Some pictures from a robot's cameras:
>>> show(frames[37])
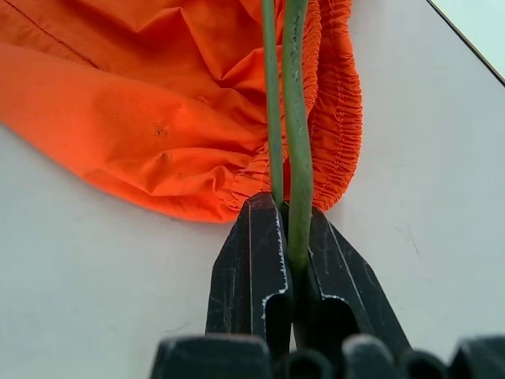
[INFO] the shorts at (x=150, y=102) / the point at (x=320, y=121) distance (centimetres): 6.4
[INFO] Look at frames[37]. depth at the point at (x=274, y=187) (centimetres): 8.7
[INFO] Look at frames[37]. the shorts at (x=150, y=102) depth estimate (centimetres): 12.5
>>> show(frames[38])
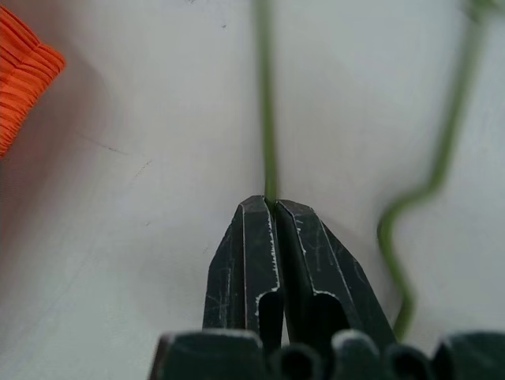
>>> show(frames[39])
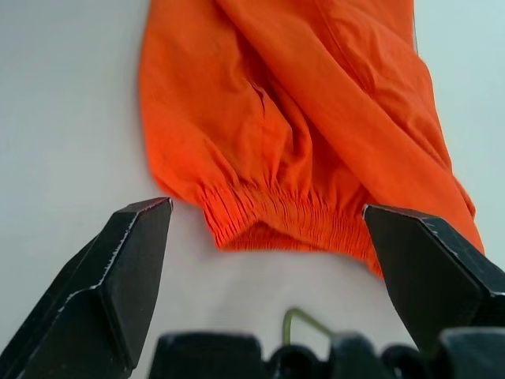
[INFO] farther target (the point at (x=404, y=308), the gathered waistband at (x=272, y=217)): gathered waistband at (x=272, y=217)
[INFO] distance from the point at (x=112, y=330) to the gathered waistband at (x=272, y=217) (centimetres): 11.9
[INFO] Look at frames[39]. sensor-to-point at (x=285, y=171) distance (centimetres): 18.0
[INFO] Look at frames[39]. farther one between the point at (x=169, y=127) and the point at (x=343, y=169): point at (x=343, y=169)
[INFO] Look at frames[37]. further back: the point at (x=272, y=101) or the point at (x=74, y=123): point at (x=74, y=123)
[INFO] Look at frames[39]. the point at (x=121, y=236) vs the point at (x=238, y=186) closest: point at (x=121, y=236)
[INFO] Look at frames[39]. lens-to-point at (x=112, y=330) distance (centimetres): 6.1
